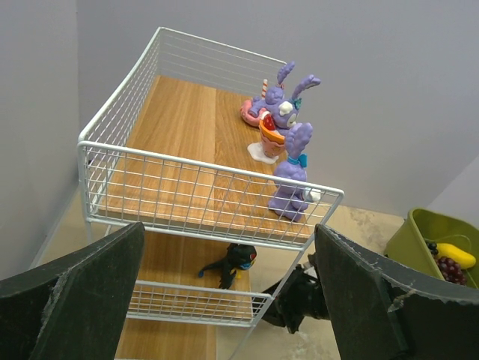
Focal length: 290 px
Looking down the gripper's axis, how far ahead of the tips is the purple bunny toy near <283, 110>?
0.178 metres in the pointing direction.
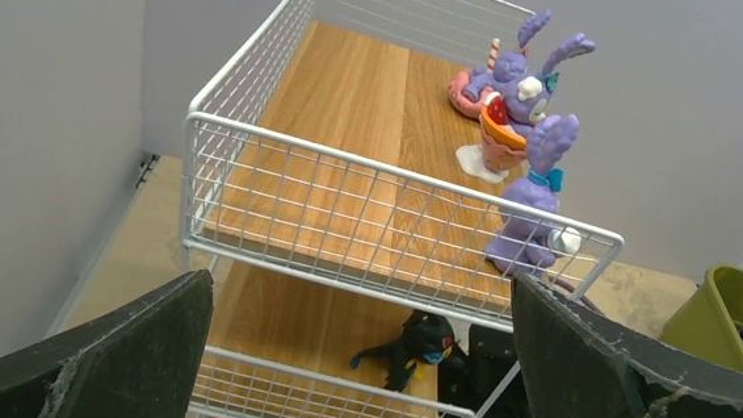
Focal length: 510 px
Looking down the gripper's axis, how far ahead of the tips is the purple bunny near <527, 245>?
0.076 metres in the pointing direction.
